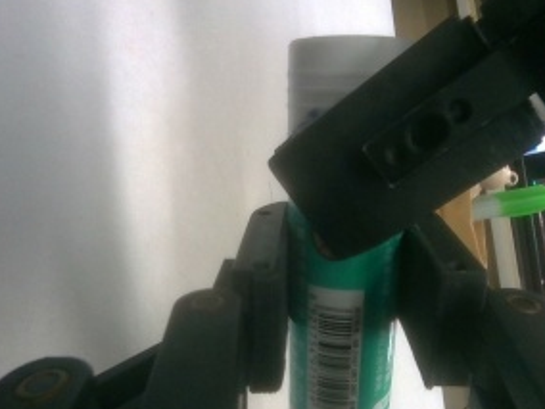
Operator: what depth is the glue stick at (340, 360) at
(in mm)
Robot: 79
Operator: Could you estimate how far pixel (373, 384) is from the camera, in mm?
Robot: 81
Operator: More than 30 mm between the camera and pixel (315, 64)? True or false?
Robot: true
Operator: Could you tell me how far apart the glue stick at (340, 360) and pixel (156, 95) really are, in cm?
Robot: 10.7
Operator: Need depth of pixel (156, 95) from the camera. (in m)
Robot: 0.145
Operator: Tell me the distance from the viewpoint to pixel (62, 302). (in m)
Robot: 0.107
